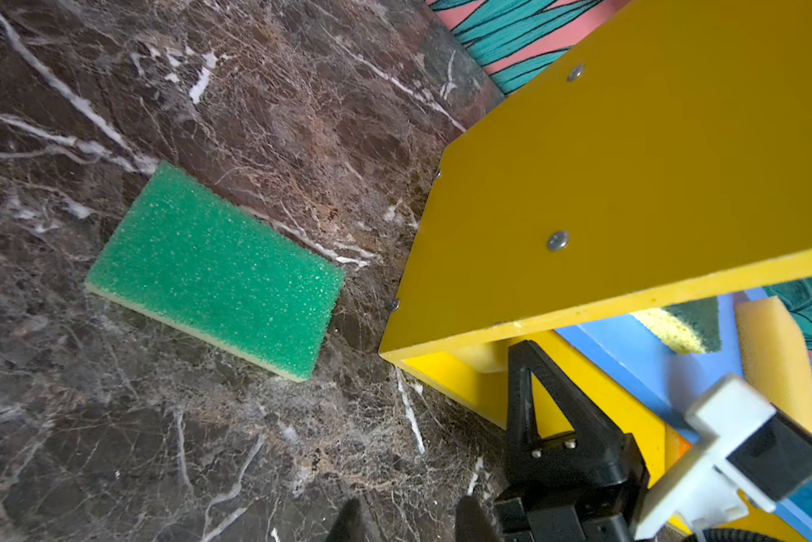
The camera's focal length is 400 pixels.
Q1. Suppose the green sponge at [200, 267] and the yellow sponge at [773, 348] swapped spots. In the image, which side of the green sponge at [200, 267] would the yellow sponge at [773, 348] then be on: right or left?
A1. left

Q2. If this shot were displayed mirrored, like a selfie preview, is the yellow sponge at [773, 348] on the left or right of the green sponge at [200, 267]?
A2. left

